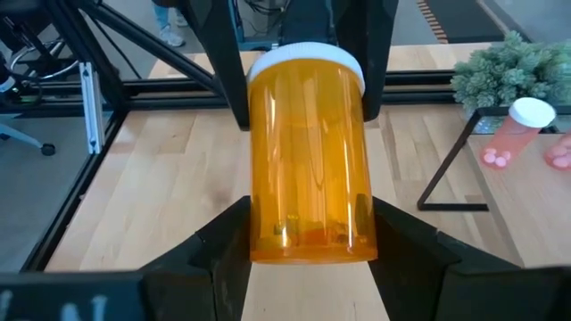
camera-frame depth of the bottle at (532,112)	21.2 centimetres
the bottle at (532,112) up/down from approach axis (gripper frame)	1.3 centimetres up
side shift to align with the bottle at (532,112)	17.3 centimetres to the right
